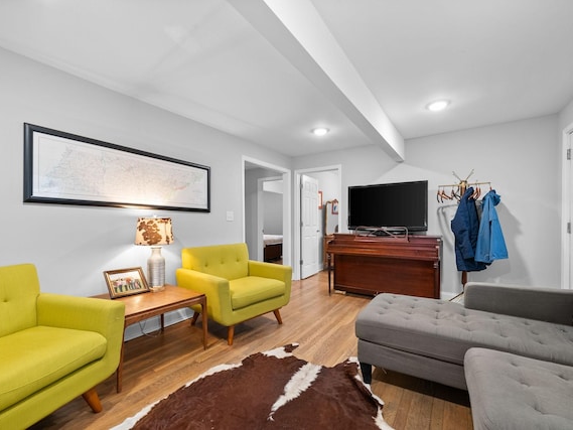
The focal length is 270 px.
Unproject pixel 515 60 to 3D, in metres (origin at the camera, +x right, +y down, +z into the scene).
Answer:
(1.71, -1.15, 2.06)

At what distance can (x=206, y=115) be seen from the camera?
297 centimetres

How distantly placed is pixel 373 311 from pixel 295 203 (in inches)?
123

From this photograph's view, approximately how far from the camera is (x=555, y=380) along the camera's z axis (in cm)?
109

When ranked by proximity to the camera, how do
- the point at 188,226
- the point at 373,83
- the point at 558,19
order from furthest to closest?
the point at 188,226 > the point at 373,83 > the point at 558,19

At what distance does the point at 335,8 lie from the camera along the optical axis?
1.53 m

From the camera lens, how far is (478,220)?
10.7 feet

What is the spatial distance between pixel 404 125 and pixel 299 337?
2767mm

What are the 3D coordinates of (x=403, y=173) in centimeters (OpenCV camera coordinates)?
(170, -60, 399)

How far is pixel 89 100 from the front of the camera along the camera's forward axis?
224 centimetres

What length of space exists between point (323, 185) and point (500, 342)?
5202mm

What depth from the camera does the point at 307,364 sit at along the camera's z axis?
2.03 meters

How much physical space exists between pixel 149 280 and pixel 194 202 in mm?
997

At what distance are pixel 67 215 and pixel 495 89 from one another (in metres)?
3.81

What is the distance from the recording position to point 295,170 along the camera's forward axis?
489cm

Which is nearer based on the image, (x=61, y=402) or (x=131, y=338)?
(x=61, y=402)

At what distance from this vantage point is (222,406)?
5.11 ft

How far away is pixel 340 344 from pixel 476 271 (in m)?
2.16

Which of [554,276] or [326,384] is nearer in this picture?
[326,384]

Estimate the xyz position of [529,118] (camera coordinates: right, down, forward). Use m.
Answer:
(2.84, -1.13, 3.22)

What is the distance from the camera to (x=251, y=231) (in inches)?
221

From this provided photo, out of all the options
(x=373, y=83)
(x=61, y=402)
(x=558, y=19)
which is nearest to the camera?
(x=61, y=402)

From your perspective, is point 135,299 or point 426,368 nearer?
point 426,368
